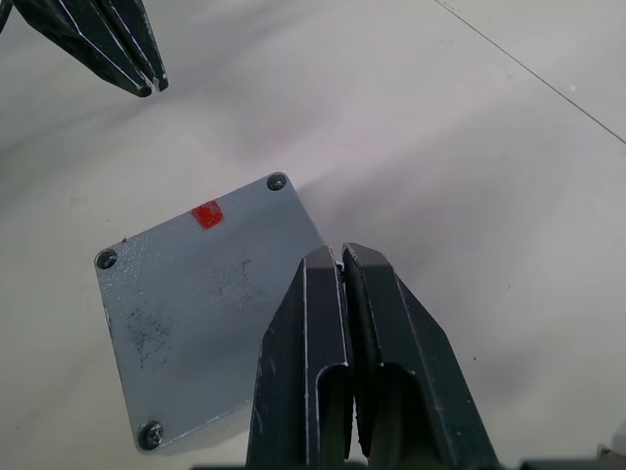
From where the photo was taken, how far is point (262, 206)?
5.42 inches

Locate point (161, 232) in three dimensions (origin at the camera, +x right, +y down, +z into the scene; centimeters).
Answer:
(-5.3, 0.1, 13.5)

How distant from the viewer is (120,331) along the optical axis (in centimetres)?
11.9

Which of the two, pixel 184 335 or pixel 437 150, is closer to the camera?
pixel 184 335

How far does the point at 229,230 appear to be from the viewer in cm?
13.3

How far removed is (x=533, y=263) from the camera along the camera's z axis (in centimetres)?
17.6

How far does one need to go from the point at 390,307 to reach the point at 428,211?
0.137 m

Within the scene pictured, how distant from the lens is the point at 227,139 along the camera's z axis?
0.748 ft

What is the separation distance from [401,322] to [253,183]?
93mm

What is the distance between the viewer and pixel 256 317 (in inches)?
4.66

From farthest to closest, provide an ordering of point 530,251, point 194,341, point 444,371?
point 530,251, point 194,341, point 444,371

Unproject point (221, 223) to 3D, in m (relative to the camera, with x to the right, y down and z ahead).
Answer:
(-0.032, -0.003, 0.135)

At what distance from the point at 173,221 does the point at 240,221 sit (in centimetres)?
2.5

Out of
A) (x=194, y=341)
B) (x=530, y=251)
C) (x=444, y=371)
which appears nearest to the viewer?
(x=444, y=371)

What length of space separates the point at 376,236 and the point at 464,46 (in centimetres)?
15.8

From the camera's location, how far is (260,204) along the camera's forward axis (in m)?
0.138

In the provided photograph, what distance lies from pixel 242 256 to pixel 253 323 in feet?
0.077

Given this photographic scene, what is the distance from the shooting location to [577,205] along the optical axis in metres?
0.190

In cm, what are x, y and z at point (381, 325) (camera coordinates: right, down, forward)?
(1.2, 1.6, 6.4)

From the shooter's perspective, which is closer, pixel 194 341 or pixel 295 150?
pixel 194 341

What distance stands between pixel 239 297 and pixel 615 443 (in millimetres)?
151

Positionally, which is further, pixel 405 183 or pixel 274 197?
pixel 405 183

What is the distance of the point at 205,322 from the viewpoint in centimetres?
11.9
